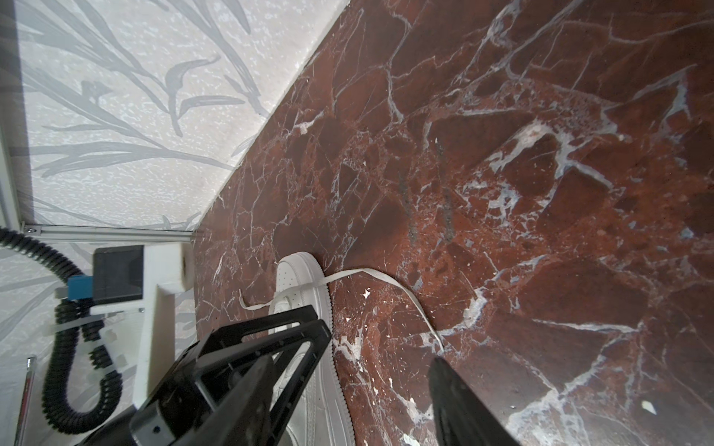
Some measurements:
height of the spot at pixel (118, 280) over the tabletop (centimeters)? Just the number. 24.9
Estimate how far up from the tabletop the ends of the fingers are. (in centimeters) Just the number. 19.4
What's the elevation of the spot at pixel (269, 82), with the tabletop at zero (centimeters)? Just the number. 1.7
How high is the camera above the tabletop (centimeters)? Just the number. 26.5
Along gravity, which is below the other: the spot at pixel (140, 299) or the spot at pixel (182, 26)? spot at pixel (182, 26)
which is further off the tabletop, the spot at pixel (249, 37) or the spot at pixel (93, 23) spot at pixel (93, 23)
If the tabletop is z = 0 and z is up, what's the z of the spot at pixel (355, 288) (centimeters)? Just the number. 0.0
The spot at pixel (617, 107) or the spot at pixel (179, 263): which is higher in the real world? spot at pixel (179, 263)
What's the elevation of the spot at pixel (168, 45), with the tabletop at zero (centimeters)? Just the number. 18.3
